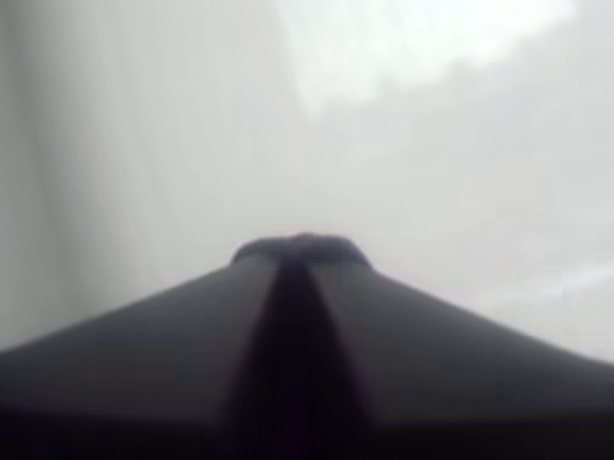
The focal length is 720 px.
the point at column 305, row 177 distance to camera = 83.9cm
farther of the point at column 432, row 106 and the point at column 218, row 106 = the point at column 218, row 106
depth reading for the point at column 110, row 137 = 95.2cm
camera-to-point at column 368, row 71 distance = 77.2cm
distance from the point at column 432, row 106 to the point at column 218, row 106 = 27.0cm
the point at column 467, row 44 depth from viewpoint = 71.6cm
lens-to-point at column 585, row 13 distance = 65.5cm
